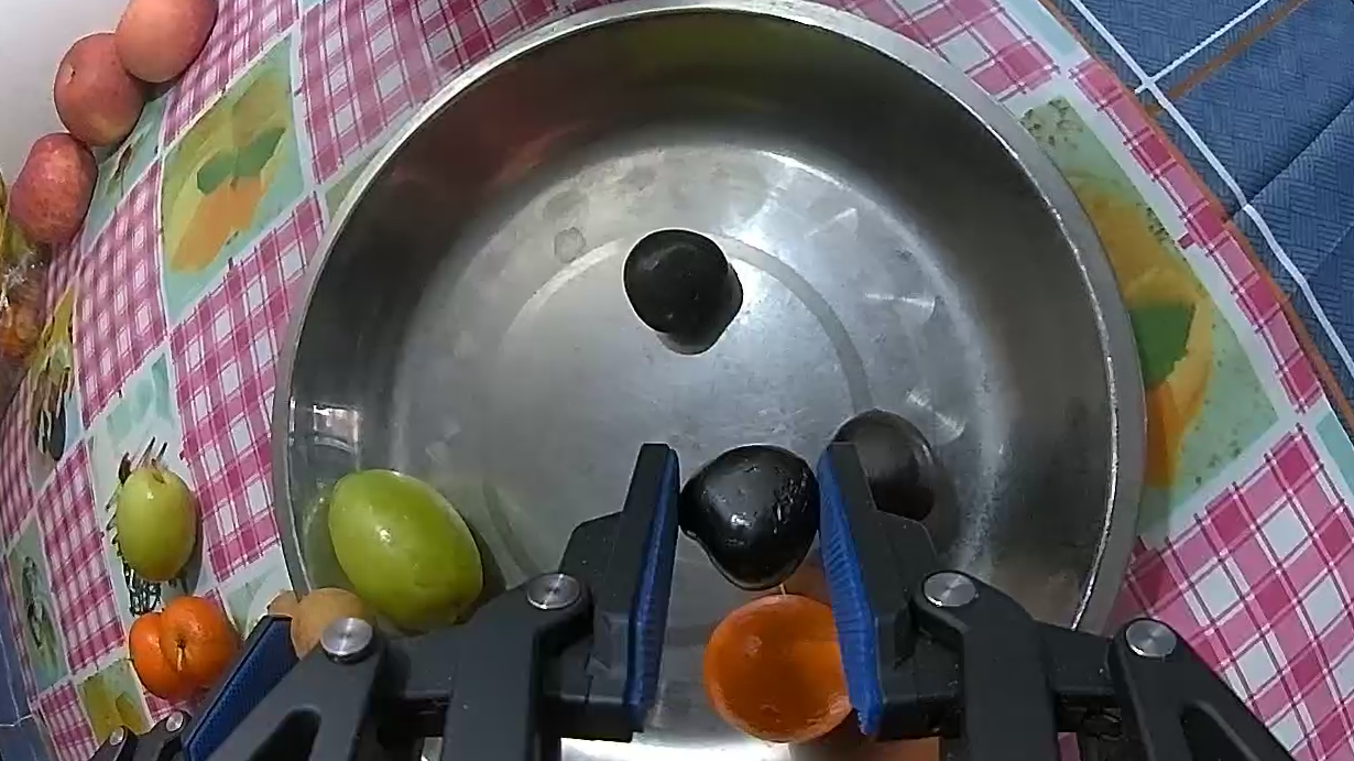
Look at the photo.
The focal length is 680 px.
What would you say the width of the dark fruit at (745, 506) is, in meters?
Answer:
0.024
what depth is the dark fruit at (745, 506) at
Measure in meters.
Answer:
0.113
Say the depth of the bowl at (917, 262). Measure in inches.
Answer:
6.9
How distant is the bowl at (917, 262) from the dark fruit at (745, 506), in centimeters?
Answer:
8.9
